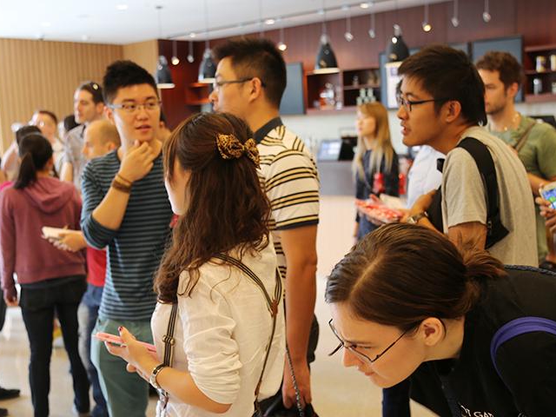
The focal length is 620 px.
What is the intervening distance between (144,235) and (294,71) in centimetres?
1141

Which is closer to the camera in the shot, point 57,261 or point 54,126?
point 57,261

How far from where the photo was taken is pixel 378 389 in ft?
12.0

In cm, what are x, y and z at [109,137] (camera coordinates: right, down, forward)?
(-95, -40, 353)

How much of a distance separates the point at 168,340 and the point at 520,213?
1.06m

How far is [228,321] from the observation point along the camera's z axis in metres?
1.40

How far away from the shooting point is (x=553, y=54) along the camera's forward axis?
10.4 metres

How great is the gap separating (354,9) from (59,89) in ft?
22.0

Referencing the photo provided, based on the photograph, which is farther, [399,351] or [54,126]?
[54,126]

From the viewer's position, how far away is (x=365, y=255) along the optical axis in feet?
3.52

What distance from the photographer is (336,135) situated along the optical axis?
43.2ft

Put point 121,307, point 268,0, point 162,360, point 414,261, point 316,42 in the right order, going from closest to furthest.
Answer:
1. point 414,261
2. point 162,360
3. point 121,307
4. point 268,0
5. point 316,42

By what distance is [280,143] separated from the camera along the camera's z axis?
2.01m

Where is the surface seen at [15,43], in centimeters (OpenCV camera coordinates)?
(-545, -343, 1304)

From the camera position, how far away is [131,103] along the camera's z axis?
7.72 ft

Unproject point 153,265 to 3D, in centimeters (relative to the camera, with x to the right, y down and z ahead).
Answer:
(-43, 19, 215)

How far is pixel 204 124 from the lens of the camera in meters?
1.50

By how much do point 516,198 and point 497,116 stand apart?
1.48 metres

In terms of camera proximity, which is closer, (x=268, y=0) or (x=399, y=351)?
(x=399, y=351)

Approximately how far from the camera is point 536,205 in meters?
2.98

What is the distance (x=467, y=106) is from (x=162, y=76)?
31.7ft

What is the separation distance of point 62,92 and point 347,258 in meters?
14.0

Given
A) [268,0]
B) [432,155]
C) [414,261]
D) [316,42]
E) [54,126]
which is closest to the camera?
[414,261]
